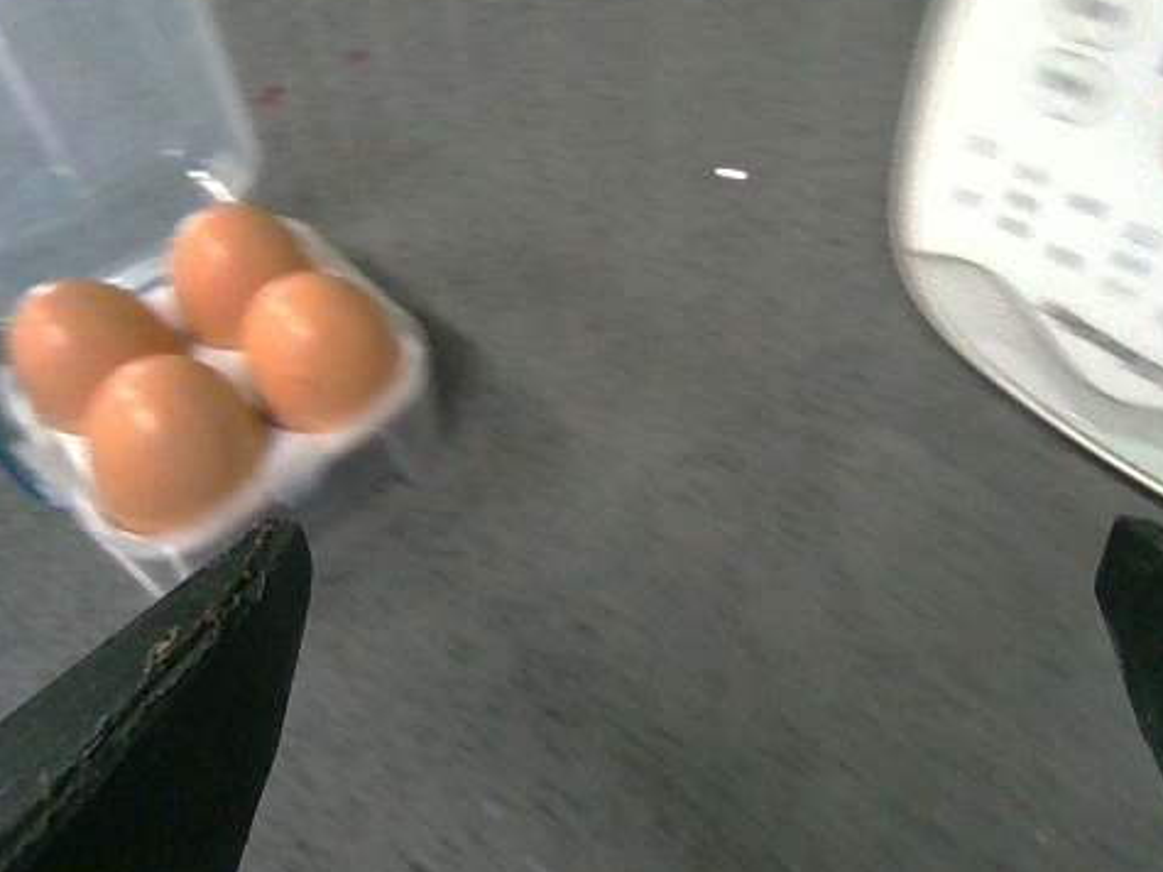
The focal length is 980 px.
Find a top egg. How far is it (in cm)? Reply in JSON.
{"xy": [231, 248], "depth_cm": 28.4}
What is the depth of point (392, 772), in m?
0.23
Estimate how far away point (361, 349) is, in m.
0.27
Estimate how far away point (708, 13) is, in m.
0.48
